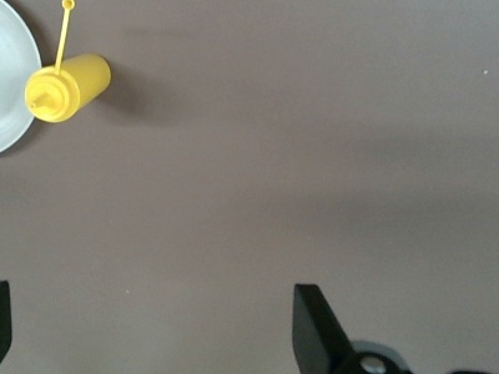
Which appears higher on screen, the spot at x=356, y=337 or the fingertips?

the fingertips

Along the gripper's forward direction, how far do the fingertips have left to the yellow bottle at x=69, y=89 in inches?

9.5

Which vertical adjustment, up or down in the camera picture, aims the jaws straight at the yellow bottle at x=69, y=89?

up

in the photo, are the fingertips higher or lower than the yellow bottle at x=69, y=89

lower

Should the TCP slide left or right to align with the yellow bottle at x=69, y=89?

left

